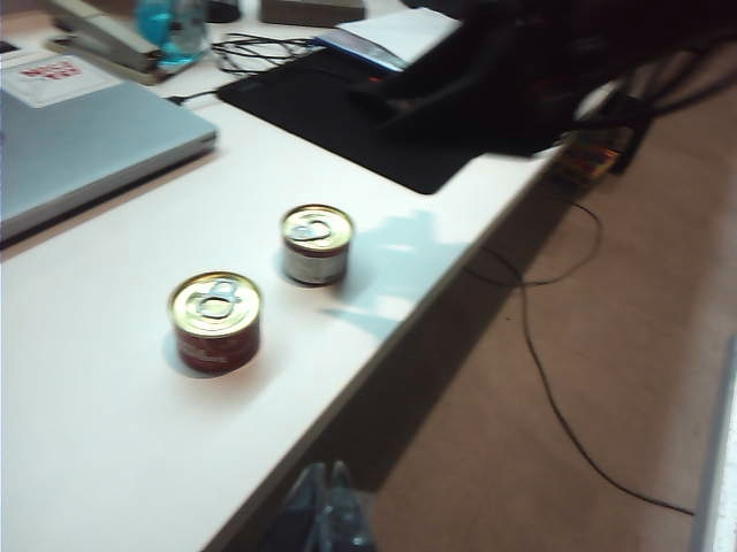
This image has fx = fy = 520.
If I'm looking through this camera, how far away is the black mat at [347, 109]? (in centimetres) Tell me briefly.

Looks like 59.7 cm.

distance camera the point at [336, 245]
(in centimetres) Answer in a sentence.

It's 37.2 cm away.

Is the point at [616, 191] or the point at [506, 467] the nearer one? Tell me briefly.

The point at [506, 467], I think.

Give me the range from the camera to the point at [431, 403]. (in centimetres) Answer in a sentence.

Its depth is about 112.3 cm.

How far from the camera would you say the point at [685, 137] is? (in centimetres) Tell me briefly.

Somewhere near 232.4 cm.

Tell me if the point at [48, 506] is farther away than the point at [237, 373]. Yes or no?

No.

